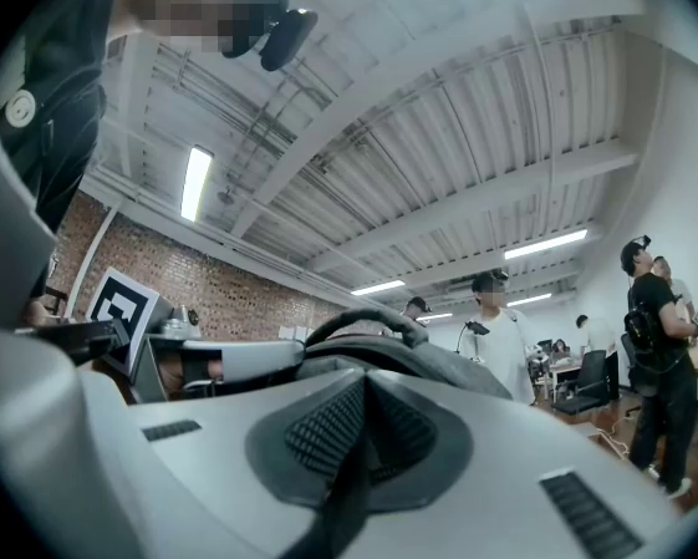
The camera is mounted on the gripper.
The distance between the lens and pixel (345, 199) is 2.42 metres.
From the viewpoint of this photo, pixel (465, 115) is 1.17 metres away.
The distance between the lens and pixel (469, 234) is 2.77 metres.
